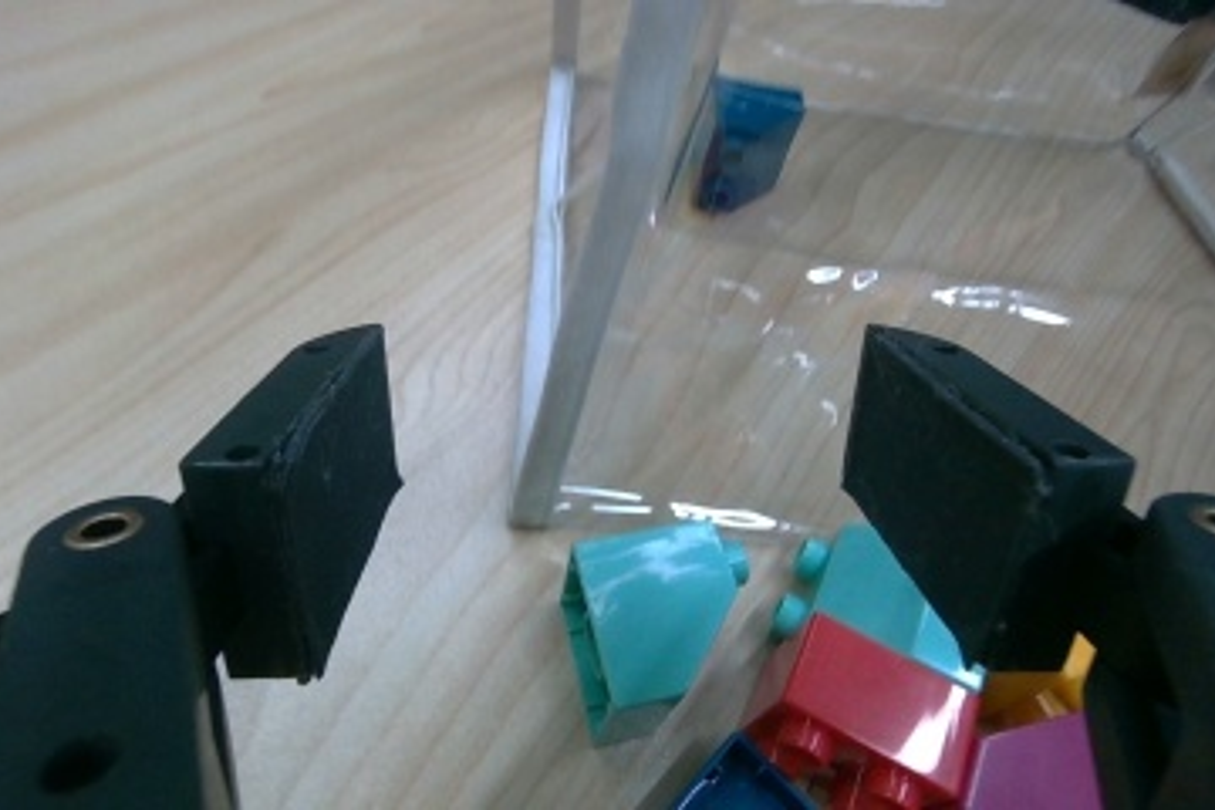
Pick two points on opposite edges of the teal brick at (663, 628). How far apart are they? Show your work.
Physical span: about 3.1 cm
Edge pixels: (641, 529), (680, 701)
Span in the image = sqrt((680 - 641)^2 + (701 - 529)^2) = 176 px
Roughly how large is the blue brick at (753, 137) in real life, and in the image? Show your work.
Physical span: about 3.7 cm
Edge pixels: (742, 203), (762, 87)
Span in the image = sqrt((762 - 742)^2 + (203 - 87)^2) = 118 px
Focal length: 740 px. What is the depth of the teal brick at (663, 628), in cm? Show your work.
Depth = focal length * physical span / span in the image = 740 * 3.1 / 176 = 13.0 cm
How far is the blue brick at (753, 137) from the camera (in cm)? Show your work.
Depth = focal length * physical span / span in the image = 740 * 3.7 / 118 = 23.2 cm
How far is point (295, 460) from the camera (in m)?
0.07
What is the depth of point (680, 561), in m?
0.14
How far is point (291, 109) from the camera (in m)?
0.26
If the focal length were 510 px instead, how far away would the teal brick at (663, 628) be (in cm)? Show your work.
Depth = focal length * physical span / span in the image = 510 * 3.1 / 176 = 9.0 cm
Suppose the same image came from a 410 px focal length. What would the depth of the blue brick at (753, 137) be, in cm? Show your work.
Depth = focal length * physical span / span in the image = 410 * 3.7 / 118 = 12.9 cm
